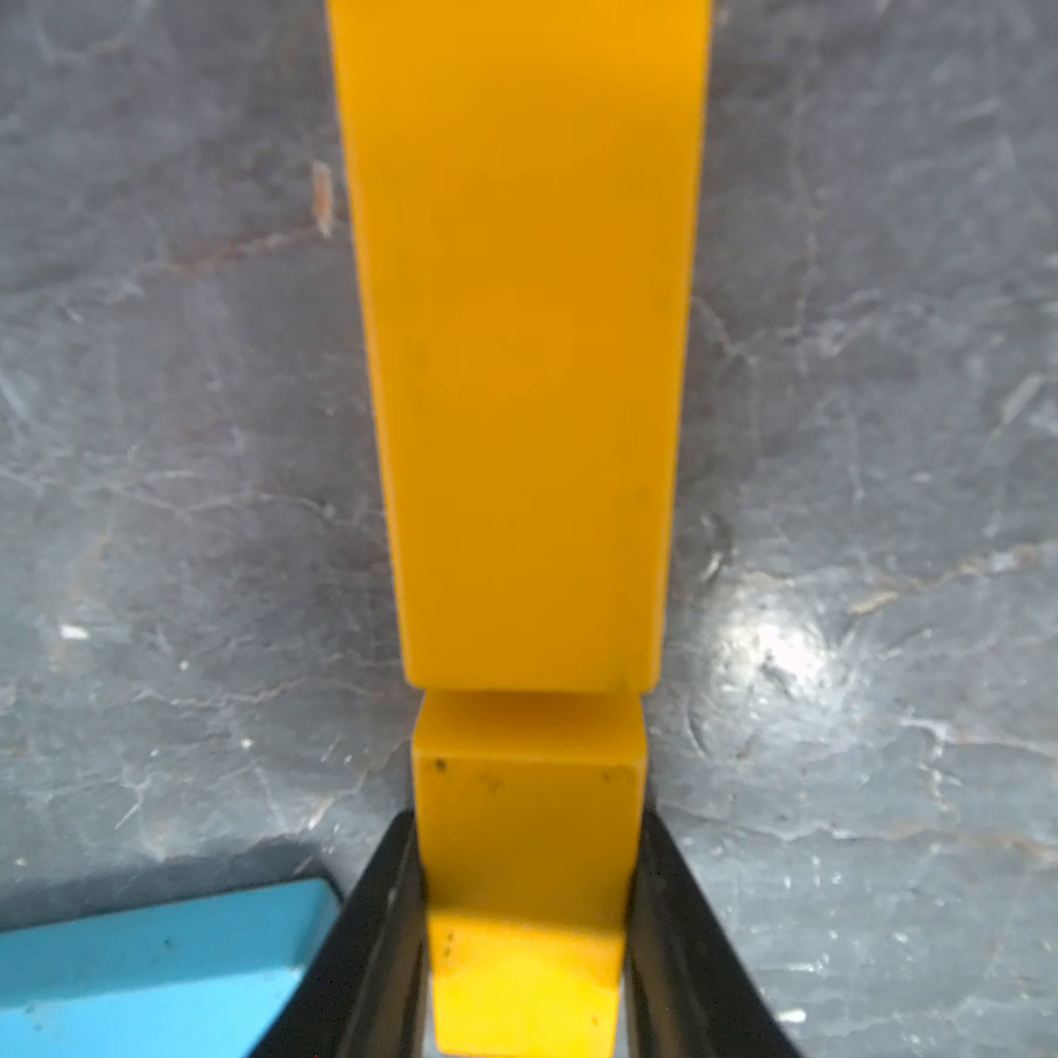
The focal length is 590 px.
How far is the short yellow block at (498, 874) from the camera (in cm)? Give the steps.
Actual span ≈ 2.8 cm
Opposite edges: (425, 874), (629, 876)
Span in the image = √((629 - 425)² + (876 - 874)²) = 204 px
Distance from the camera = focal length · actual span / span in the image = 590 · 2.8 / 204 = 8.1 cm
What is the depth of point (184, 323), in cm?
6.8
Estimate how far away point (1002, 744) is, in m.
0.084
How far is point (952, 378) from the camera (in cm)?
6.6
